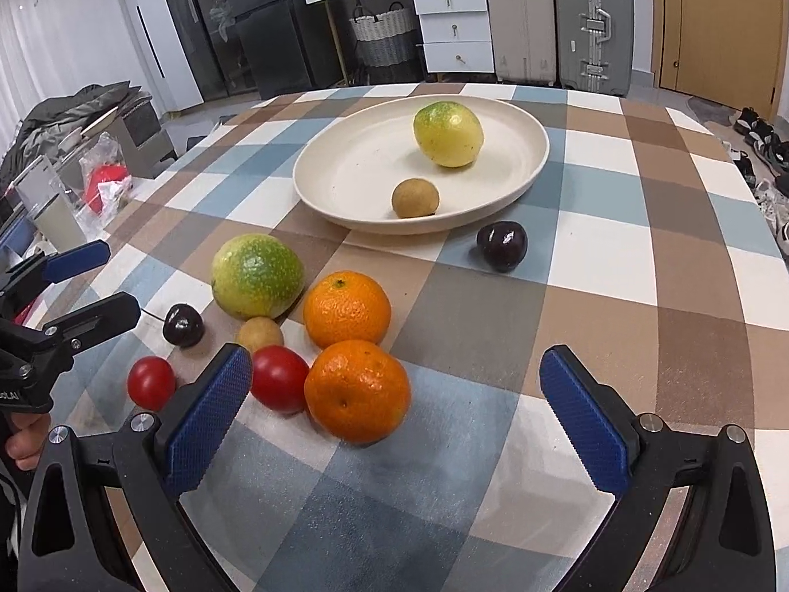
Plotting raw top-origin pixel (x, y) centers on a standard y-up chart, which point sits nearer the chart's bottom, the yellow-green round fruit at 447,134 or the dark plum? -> the yellow-green round fruit
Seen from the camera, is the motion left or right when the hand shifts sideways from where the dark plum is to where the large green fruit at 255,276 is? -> left
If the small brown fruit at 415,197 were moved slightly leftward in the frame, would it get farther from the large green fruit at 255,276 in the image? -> no
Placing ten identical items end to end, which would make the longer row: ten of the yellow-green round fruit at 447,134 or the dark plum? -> the yellow-green round fruit
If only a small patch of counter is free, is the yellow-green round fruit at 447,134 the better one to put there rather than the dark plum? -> no
